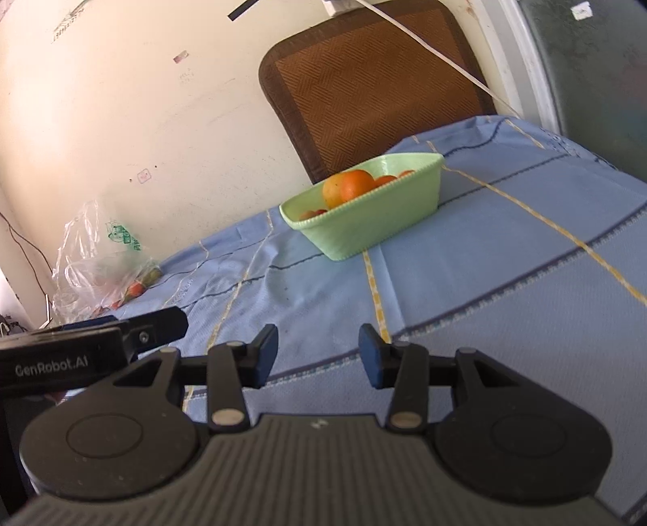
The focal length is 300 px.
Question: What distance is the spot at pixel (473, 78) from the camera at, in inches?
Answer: Approximately 13.4 inches.

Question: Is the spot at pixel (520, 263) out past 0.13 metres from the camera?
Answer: yes

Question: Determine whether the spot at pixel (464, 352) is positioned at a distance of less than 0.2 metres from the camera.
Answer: yes

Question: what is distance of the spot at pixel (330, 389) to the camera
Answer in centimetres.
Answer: Roughly 16.7 centimetres.

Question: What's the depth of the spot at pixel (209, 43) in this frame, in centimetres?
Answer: I'd say 43.2 centimetres.

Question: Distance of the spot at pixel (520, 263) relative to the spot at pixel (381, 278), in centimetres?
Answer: About 11.0 centimetres, straight-line.

